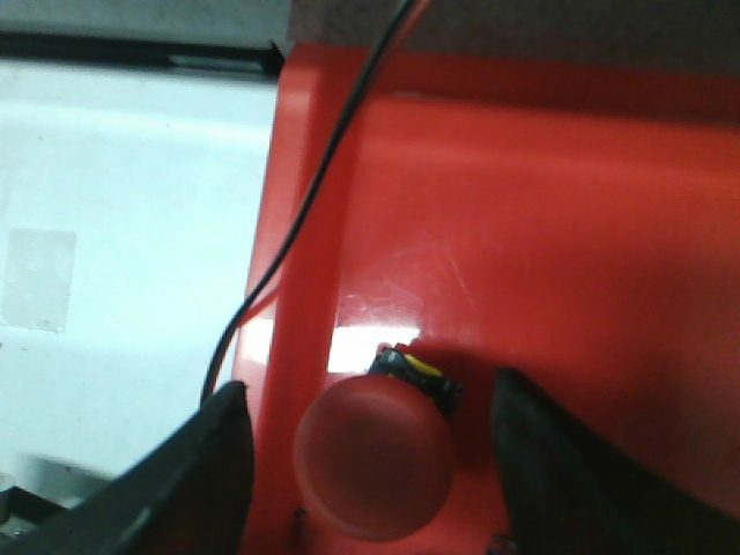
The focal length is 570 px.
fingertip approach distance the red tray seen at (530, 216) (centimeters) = 10
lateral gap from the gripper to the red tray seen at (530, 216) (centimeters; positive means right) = 5
